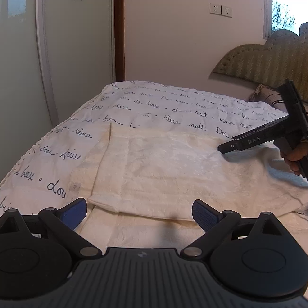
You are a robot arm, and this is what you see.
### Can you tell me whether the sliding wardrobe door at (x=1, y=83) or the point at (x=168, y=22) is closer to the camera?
sliding wardrobe door at (x=1, y=83)

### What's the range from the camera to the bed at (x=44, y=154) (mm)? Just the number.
264

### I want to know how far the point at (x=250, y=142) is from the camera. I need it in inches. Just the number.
10.5

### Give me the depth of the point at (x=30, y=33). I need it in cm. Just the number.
44.7

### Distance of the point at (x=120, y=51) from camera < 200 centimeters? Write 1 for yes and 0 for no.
1

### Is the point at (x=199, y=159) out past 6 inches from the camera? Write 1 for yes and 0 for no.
1

